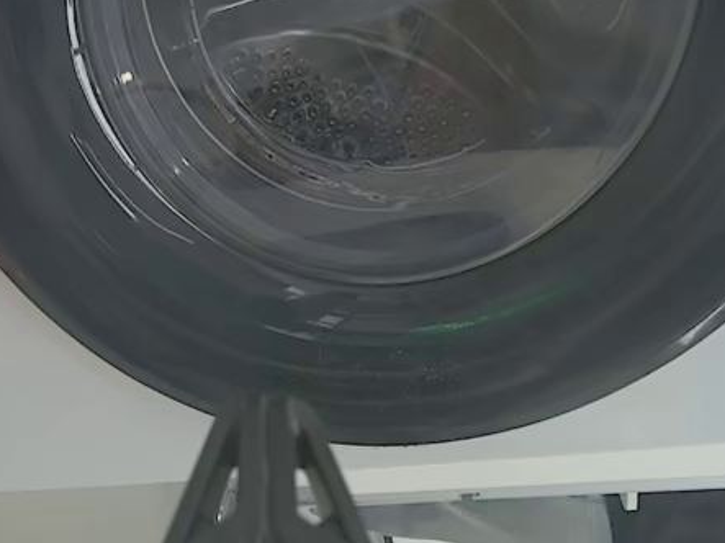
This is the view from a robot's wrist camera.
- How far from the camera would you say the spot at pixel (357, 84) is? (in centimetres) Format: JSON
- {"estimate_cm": 44.5}
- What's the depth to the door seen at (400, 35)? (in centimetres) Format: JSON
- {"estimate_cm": 43.5}
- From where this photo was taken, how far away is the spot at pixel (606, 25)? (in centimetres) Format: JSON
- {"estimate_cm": 41.0}
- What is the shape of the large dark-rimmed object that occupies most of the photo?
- Round, like a ring
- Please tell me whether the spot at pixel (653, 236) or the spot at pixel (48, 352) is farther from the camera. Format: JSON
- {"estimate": "spot at pixel (48, 352)"}
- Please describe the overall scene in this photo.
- The photo shows a close view of the front of a white laundry machine with a round, dark-rimmed glass door, through which a perforated metallic surface is partly visible. A dark grey gripper extends upward from the bottom edge. Below the machine, a pale ledge and some partly visible items can be seen.
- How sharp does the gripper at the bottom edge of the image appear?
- The gripper appears blurred and out of focus.
